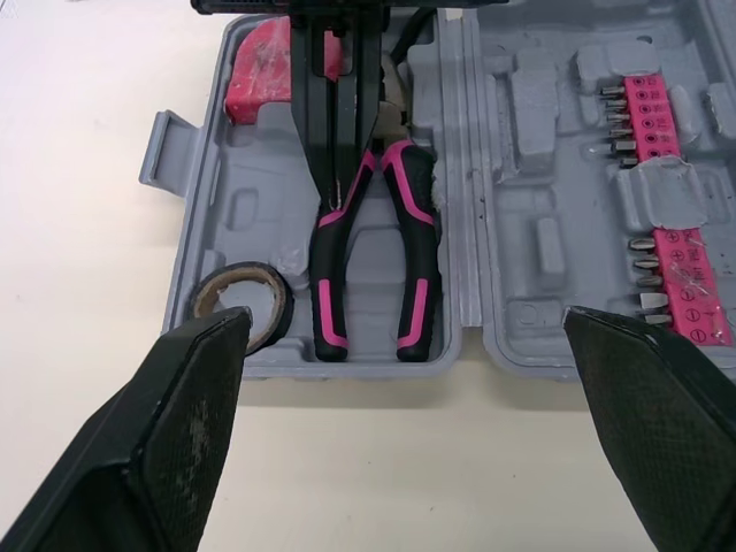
Need depth of pixel (237, 166) from the camera.
1: 8.9 in
2: 15.2 in
3: 5.3 in
4: 25.8 in
Answer: 1
Which of these two is further from the camera: pixel (438, 165), pixel (255, 60)?
1: pixel (255, 60)
2: pixel (438, 165)
Answer: 1
If I drew a straight line from pixel (438, 165) to pixel (714, 393), how long would it be?
1: 3.1 in
2: 6.1 in
Answer: 2
Going by depth from the camera, is pixel (204, 239) the nearer one relative to pixel (714, 393)?
1: No
2: Yes
Answer: 1
I need the actual distance from pixel (483, 101) to the pink block at (270, 85), not the on-screen one.
1: 2.0 in
2: 1.0 in
3: 8.4 in
4: 4.1 in
Answer: 4
the depth at the pink block at (270, 85)?
1: 8.8 in
2: 3.6 in
3: 5.7 in
Answer: 1
How far into the scene is pixel (483, 101), counting from the camera?
1: 8.1 in
2: 4.5 in
3: 2.5 in
Answer: 1
